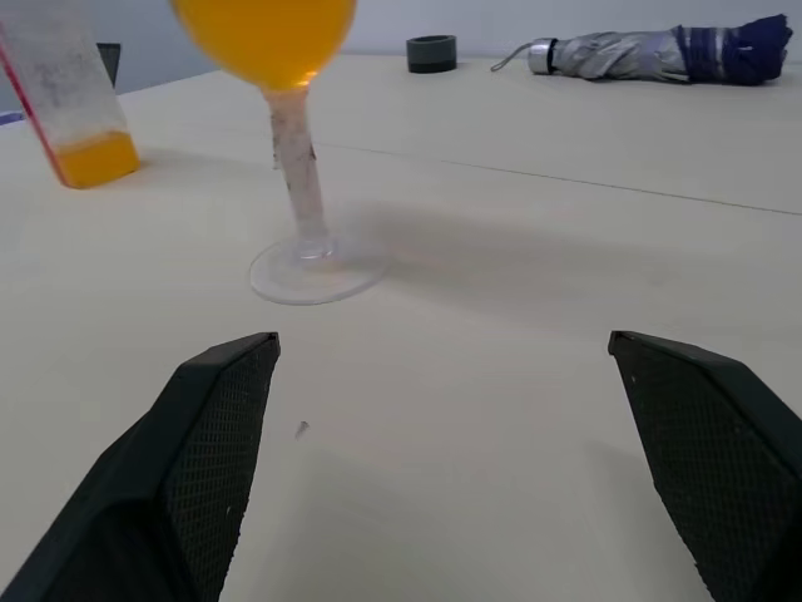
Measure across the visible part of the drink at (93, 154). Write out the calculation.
Actual size ≈ 3.1 cm
Edges: (89, 139), (101, 182)
Size in the image = sqrt((101 - 89)^2 + (182 - 139)^2) = 45 px
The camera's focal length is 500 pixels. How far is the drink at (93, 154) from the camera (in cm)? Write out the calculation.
Depth = focal length * actual size / size in the image = 500 * 3.1 / 45 = 34.4 cm
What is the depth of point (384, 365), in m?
0.170
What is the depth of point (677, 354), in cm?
8.1
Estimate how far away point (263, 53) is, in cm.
17.1
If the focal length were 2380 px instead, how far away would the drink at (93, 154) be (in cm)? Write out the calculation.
Depth = focal length * actual size / size in the image = 2380 * 3.1 / 45 = 164.0 cm
